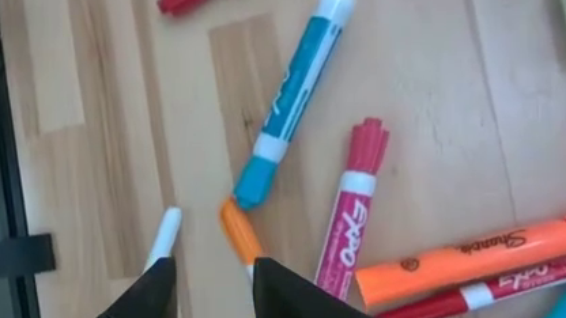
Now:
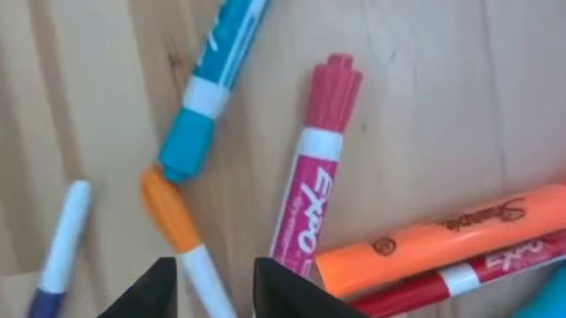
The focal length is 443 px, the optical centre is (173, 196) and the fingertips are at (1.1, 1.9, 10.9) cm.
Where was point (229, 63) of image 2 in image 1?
[287, 123]
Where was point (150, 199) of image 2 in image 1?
[226, 221]
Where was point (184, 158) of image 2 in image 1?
[252, 191]
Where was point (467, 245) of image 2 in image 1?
[480, 266]
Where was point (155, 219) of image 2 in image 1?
[229, 237]
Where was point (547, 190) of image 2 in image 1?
[547, 224]
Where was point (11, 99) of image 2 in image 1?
[127, 149]
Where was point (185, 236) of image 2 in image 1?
[251, 250]
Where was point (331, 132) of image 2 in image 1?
[366, 174]
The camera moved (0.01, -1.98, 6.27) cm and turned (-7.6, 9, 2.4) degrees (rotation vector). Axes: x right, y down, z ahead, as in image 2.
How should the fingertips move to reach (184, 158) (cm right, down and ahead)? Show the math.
Match in image 1: (252, 191)
Lens distortion: small
With the camera's turn undone = (252, 191) rotated by (7.6, -9, -2.4) degrees = (180, 130)
Disparity in y = 130 - 158 = -28 px
Pixels from centre = 130 - 196 = -66 px
Depth = (focal length * move down - pixels from centre * move ahead) / disparity = (443 * (-1.98) - (-66) * 6.27) / (-28) = (-877.14 - (-413.82)) / (-28) = -463.32 / (-28) = 16.5 cm
Right of the camera = (x - centre x) * depth / focal length = (184 - 173) * 16.5 / 443 = 0.4 cm
Down from the camera = (y - centre y) * depth / focal length = (158 - 196) * 16.5 / 443 = -1.4 cm
Offset = (right, down, depth) - fingertips = (0.4, -1.4, 16.5) - (1.1, 1.9, 10.9) = (-0.7, -3.3, 5.6) cm
Between the fingers? no
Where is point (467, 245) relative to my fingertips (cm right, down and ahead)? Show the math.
Match in image 1: (480, 266)
Lens distortion: small
With the camera's turn undone = (480, 266) rotated by (7.6, -9, -2.4) degrees = (385, 193)
Disparity in x = 385 - 467 = -82 px
Pixels from centre = 385 - 173 = 212 px
Depth = (focal length * move right - pixels from centre * move ahead) / disparity = (443 * 0.01 - 212 * 6.27) / (-82) = (4.43 - 1329.24) / (-82) = -1324.81 / (-82) = 16.2 cm
Right of the camera = (x - centre x) * depth / focal length = (467 - 173) * 16.2 / 443 = 10.8 cm
Down from the camera = (y - centre y) * depth / focal length = (245 - 196) * 16.2 / 443 = 1.8 cm
Offset = (right, down, depth) - fingertips = (10.8, 1.8, 16.2) - (1.1, 1.9, 10.9) = (9.7, -0.1, 5.3) cm
Between the fingers? no
